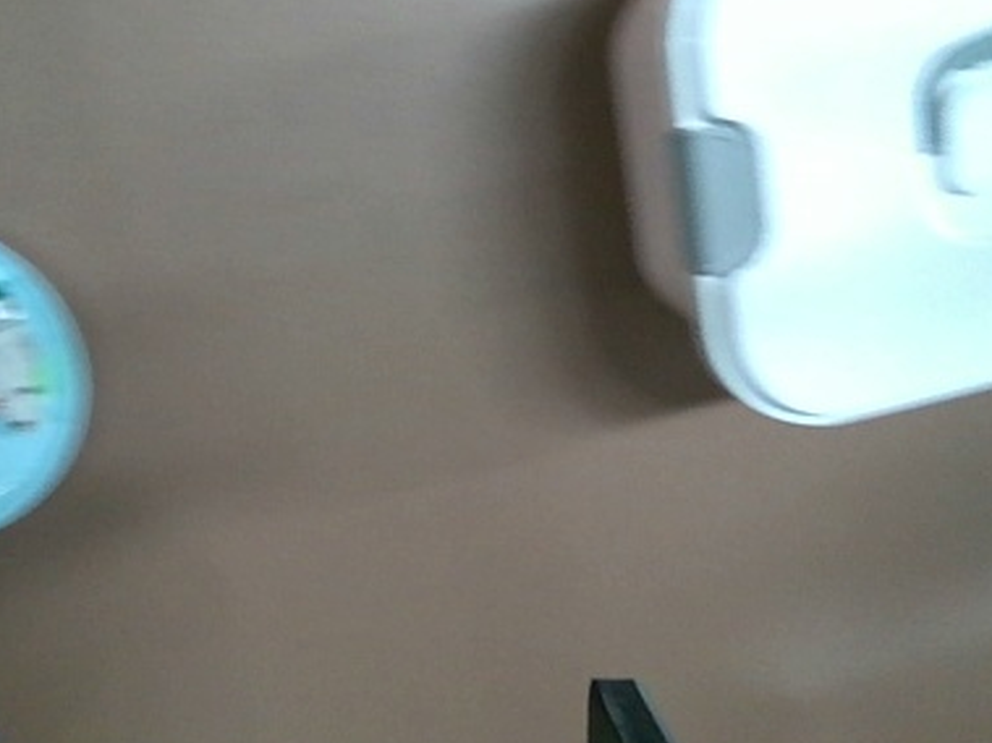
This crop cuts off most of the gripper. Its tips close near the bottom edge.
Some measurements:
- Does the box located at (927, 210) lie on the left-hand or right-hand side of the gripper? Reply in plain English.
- Relative to the gripper, the box located at (927, 210) is on the right.
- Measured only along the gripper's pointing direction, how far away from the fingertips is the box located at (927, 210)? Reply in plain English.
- The box located at (927, 210) lies ahead of the gripper tips, along the gripper axis, by 299 mm.
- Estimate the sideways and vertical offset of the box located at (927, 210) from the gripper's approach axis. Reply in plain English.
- The in-plane displacement from the gripper axis to the box located at (927, 210) amounts to 266 mm to the right and 88 mm up.
